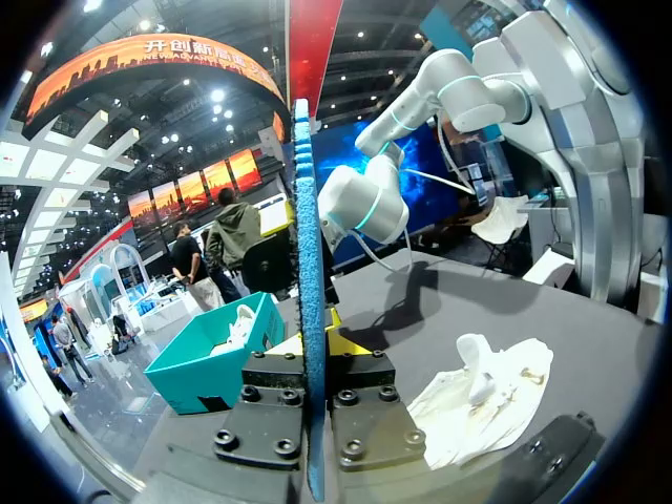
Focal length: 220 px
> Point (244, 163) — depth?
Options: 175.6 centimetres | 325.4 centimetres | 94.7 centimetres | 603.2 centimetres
603.2 centimetres
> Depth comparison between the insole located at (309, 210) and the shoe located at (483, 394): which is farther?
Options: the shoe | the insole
the shoe
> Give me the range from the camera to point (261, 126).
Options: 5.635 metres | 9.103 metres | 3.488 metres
5.635 metres
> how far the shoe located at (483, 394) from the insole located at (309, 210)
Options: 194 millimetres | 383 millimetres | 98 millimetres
194 millimetres
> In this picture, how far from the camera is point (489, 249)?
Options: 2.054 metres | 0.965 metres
2.054 metres
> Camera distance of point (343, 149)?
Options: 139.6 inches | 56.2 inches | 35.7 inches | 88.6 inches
88.6 inches
